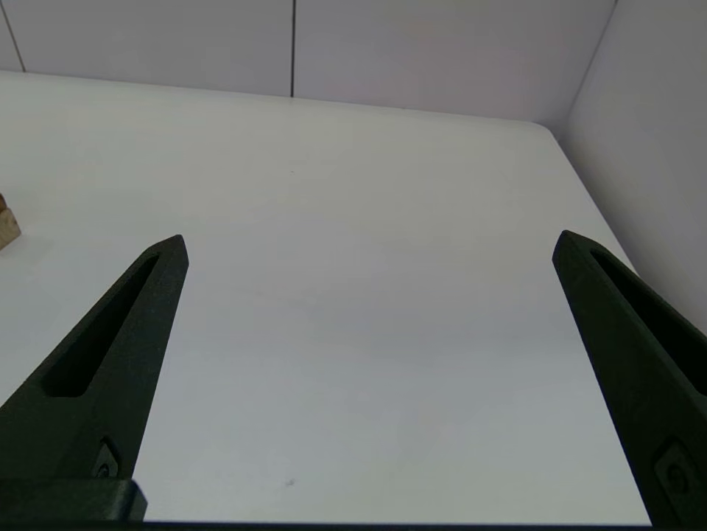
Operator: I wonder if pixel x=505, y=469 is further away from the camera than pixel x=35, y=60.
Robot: nope
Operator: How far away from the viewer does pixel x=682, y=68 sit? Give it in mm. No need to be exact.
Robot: 459 mm
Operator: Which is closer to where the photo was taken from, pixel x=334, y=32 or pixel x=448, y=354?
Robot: pixel x=448, y=354
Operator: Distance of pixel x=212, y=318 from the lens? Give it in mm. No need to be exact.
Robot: 345 mm
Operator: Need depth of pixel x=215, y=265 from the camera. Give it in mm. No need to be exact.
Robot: 390 mm
